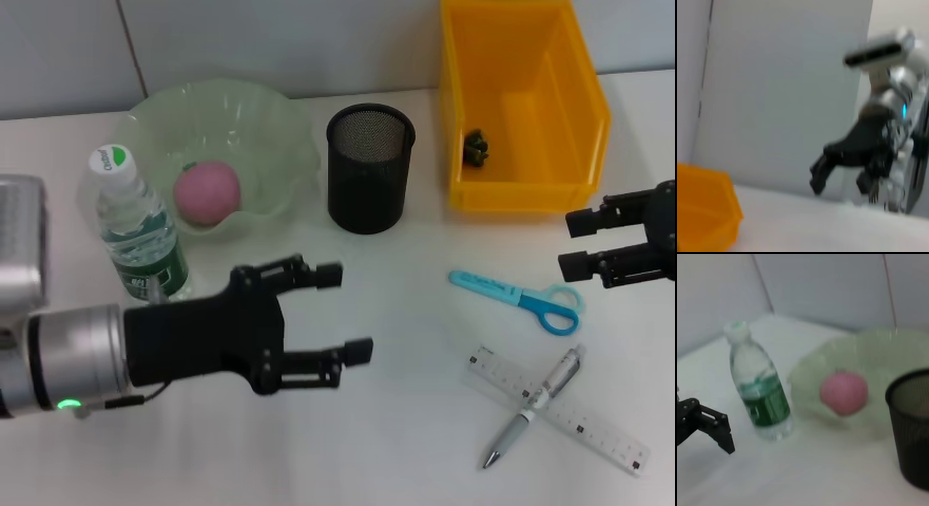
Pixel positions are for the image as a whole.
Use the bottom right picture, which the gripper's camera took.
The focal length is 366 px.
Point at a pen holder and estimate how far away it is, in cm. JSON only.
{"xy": [923, 425], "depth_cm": 33.0}
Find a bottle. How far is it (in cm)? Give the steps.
Pixel: (760, 390)
Endpoints: (736, 389), (777, 373)
Size in the image = √((777 − 736)² + (389 − 373)²) = 44 px
Real size ≈ 5.9 cm
Distance from the camera = focal length × real size / size in the image = 366 × 5.9 / 44 = 49.1 cm
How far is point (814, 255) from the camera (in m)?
0.714
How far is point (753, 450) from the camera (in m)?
0.527
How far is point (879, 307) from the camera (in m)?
0.641
